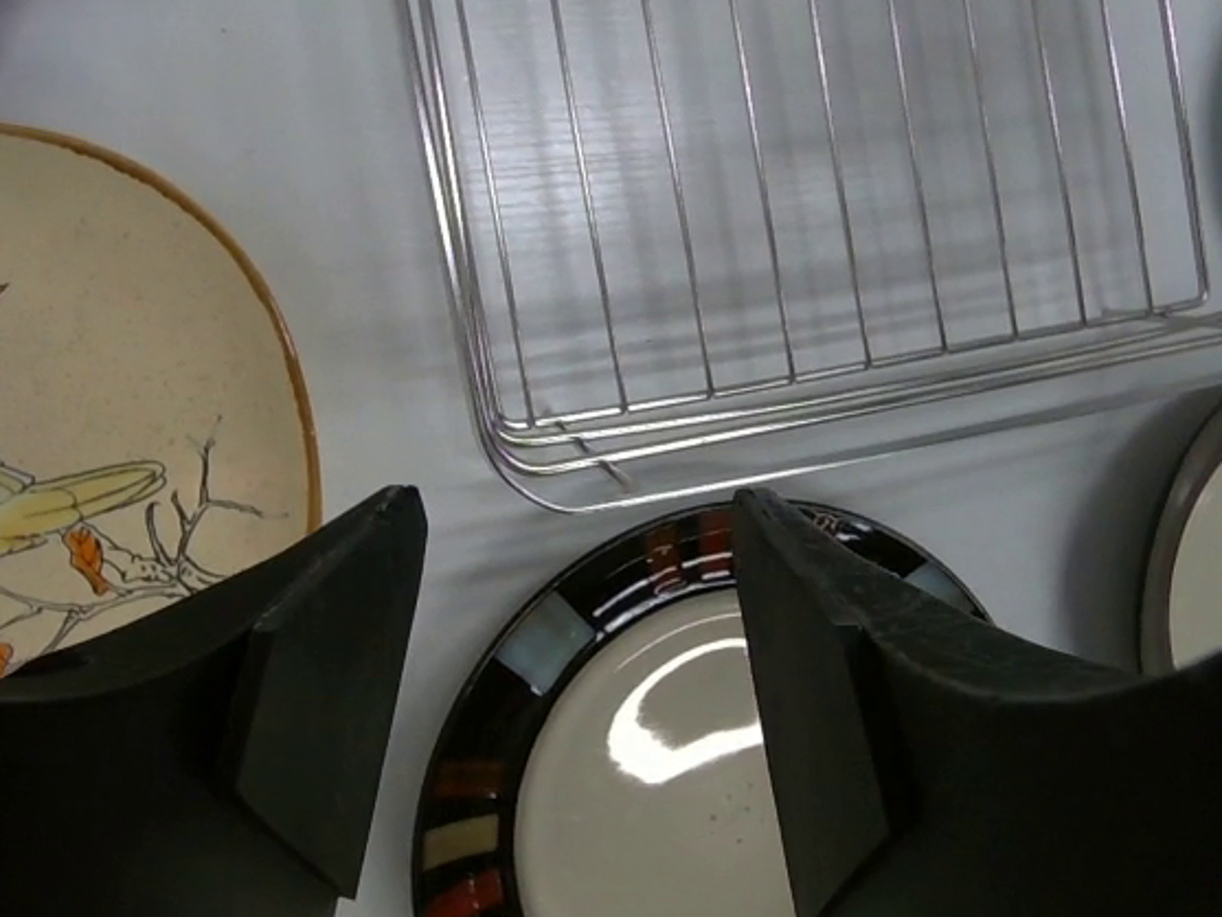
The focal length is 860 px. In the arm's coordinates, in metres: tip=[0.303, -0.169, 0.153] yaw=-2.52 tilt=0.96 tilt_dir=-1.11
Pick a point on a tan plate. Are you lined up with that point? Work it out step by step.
Tan plate: at (110, 453)
Spot straight below the gripper: (493, 481)
Error right in the image ≈ -0.115 m
Error up in the image ≈ 0.009 m
Image right, in the arm's axes = (cos(yaw), sin(yaw)) = (cos(-2.52), sin(-2.52)) = (-0.813, -0.582)
Image up, in the arm's axes = (-sin(yaw), cos(yaw)) = (0.582, -0.813)
Move = error right × image right + error up × image up = -0.115 × (-0.813, -0.582) + 0.009 × (0.582, -0.813) = (0.099, 0.060) m
New position = tip + move = (0.303, -0.169) + (0.099, 0.060) = (0.402, -0.109) m
Distance to move = √(0.099² + 0.060²) = 0.116 m
Lined up (within 0.02 m)? 0.116 ≥ 0.02, so no
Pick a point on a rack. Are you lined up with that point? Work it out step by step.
Rack: at (832, 167)
Spot straight below the gripper: (493, 481)
Error right in the image ≈ 0.123 m
Error up in the image ≈ 0.114 m
Image right, in the arm's axes = (cos(yaw), sin(yaw)) = (cos(-2.52), sin(-2.52)) = (-0.813, -0.582)
Image up, in the arm's axes = (-sin(yaw), cos(yaw)) = (0.582, -0.813)
Move = error right × image right + error up × image up = 0.123 × (-0.813, -0.582) + 0.114 × (0.582, -0.813) = (-0.034, -0.164) m
New position = tip + move = (0.303, -0.169) + (-0.034, -0.164) = (0.269, -0.333) m
Distance to move = √((-0.034)² + (-0.164)²) = 0.167 m
Lined up (within 0.02 m)? 0.167 ≥ 0.02, so no
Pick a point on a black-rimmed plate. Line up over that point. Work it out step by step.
Black-rimmed plate: at (597, 790)
Spot straight below the gripper: (493, 481)
Error right in the image ≈ 0.035 m
Error up in the image ≈ -0.105 m
Image right, in the arm's axes = (cos(yaw), sin(yaw)) = (cos(-2.52), sin(-2.52)) = (-0.813, -0.582)
Image up, in the arm's axes = (-sin(yaw), cos(yaw)) = (0.582, -0.813)
Move = error right × image right + error up × image up = 0.035 × (-0.813, -0.582) + (-0.105) × (0.582, -0.813) = (-0.090, 0.065) m
New position = tip + move = (0.303, -0.169) + (-0.090, 0.065) = (0.213, -0.104) m
Distance to move = √((-0.090)² + 0.065²) = 0.111 m
Lined up to begin with (within 0.02 m)? 0.111 ≥ 0.02, so no
